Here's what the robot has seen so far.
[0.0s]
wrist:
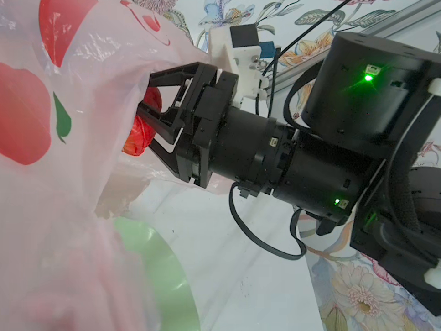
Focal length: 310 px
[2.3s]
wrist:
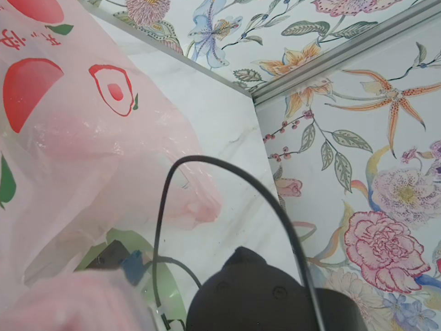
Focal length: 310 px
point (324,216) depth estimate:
84.1 centimeters
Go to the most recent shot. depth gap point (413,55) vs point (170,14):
19.4 centimeters
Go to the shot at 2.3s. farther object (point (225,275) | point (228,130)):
Point (228,130)
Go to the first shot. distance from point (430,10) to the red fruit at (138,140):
75.1 centimeters
